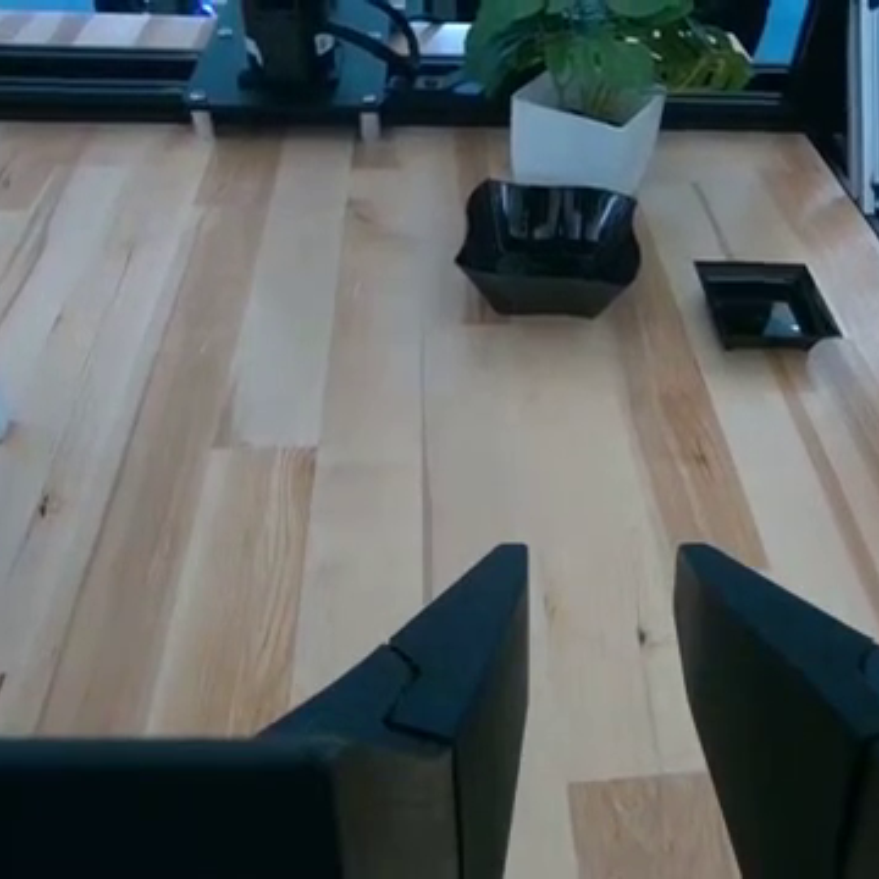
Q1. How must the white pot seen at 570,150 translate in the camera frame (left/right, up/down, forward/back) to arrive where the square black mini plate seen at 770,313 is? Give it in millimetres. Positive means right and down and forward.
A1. +103, +92, -20

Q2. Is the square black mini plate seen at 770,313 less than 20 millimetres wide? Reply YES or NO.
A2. NO

